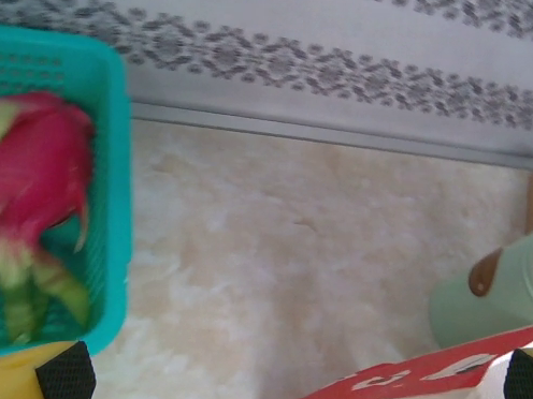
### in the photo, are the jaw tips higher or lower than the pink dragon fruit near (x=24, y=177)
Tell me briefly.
The jaw tips are lower in the photo.

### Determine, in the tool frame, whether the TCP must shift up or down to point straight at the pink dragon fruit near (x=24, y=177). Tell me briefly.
You'd move down.

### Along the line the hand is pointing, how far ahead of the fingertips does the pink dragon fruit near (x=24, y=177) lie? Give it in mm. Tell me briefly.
204 mm along the approach axis.

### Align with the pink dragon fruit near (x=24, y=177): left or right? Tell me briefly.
From what I can see, left.

